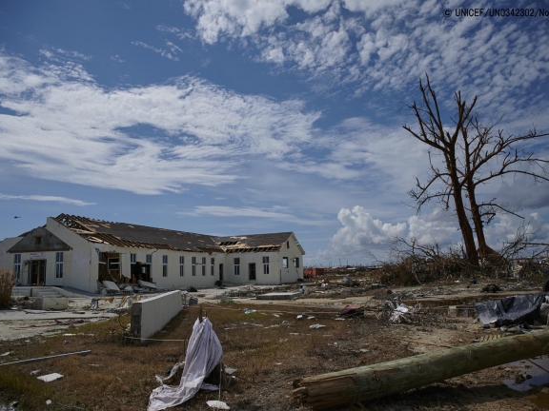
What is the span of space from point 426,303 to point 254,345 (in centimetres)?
876

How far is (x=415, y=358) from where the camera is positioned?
5701 millimetres

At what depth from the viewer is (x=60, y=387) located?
5.84 metres

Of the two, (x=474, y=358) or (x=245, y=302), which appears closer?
(x=474, y=358)

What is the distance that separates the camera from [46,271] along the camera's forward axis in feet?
90.3

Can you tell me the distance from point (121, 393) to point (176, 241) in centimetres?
3249

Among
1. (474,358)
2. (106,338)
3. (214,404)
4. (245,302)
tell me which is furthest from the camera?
(245,302)

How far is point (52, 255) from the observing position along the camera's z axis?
27.4m

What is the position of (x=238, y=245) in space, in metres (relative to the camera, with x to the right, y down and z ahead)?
(-3.68, 4.20, 43.67)

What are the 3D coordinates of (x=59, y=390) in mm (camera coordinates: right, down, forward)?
(-2893, 2498, 5724)

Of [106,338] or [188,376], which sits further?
[106,338]

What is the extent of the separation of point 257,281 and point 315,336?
31.2 meters

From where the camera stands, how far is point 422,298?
16.9m

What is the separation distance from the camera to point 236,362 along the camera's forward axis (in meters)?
7.12

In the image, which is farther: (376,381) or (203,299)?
(203,299)

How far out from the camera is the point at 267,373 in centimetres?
639

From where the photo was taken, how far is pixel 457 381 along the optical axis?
20.4 feet

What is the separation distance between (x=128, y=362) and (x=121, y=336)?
7.25 ft

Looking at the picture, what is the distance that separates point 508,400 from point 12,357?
8049 millimetres

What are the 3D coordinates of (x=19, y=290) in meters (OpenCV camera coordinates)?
(-14.47, 4.85, 24.16)

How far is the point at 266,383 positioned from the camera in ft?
19.4

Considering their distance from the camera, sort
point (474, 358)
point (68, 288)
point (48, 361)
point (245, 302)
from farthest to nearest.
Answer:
point (68, 288) → point (245, 302) → point (48, 361) → point (474, 358)

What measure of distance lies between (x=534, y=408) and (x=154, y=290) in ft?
87.5
